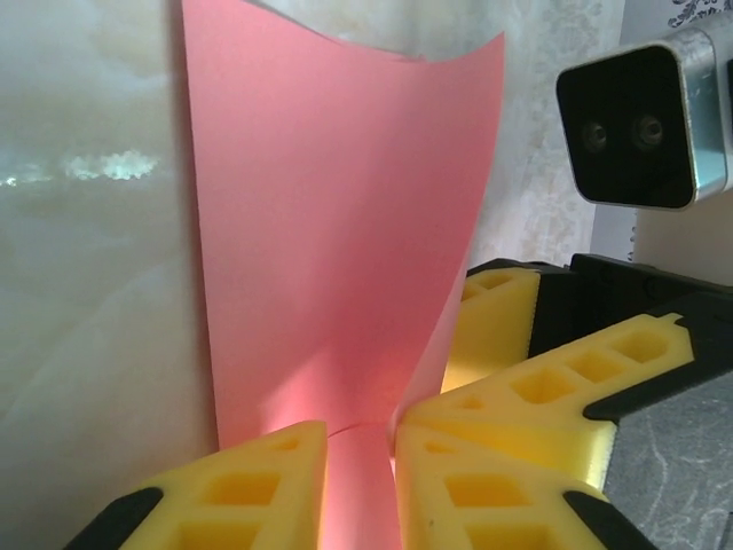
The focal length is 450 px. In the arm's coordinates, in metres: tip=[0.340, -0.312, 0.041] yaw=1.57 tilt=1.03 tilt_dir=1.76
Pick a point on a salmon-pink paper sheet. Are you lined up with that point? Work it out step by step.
Salmon-pink paper sheet: at (341, 155)
Going straight down, the gripper lands at: (280, 410)
Gap right in the image ≈ 0.027 m
Gap up in the image ≈ 0.057 m
Image right, in the arm's axes = (cos(yaw), sin(yaw)) = (cos(1.57), sin(1.57)) = (0.001, 1.000)
Image up, in the arm's axes = (-sin(yaw), cos(yaw)) = (-1.000, 0.001)
Move = gap right × image right + gap up × image up = 0.027 × (0.001, 1.000) + 0.057 × (-1.000, 0.001) = (-0.057, 0.027) m
Target = tip + move = (0.340, -0.312) + (-0.057, 0.027) = (0.283, -0.285) m
Distance to move = √((-0.057)² + 0.027²) = 0.063 m
Lined up (within 0.02 m)? 0.063 ≥ 0.02, so no
